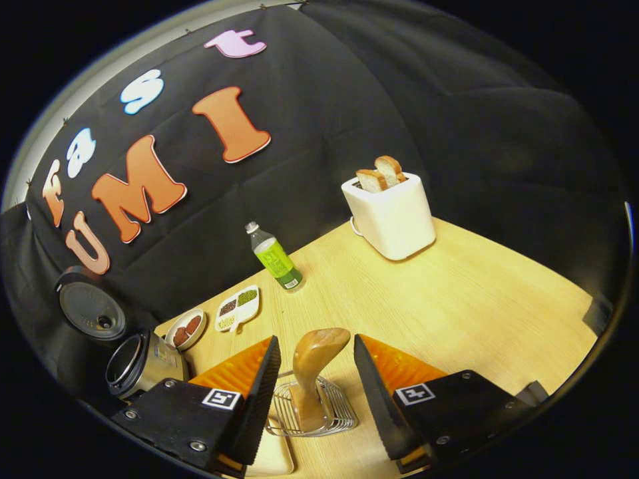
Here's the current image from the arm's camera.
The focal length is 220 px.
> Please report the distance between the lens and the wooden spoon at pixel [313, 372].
Around 12.0 cm.
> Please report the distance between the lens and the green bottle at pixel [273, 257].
Around 46.0 cm.
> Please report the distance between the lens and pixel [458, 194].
Around 63.7 cm.
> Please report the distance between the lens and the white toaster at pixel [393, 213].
Around 33.7 cm.
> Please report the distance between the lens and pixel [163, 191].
Around 55.6 cm.
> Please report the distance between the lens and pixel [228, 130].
Around 54.4 cm.
